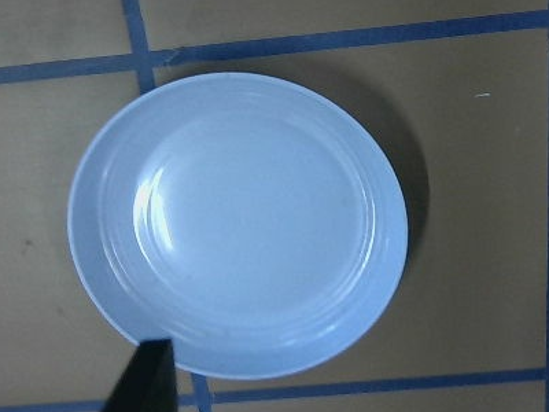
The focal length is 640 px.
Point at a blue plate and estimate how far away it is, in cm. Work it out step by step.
Position in the image: (238, 221)
Edge pixels: (91, 145), (386, 304)
Size in pixels = sqrt((386 - 91)^2 + (304 - 145)^2) = 335 px
Actual size ≈ 19.9 cm
Depth = focal length * actual size / size in pixels = 640 * 19.9 / 335 = 38.0 cm
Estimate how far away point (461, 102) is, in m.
0.375
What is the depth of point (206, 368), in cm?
40.8
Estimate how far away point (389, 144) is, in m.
0.383
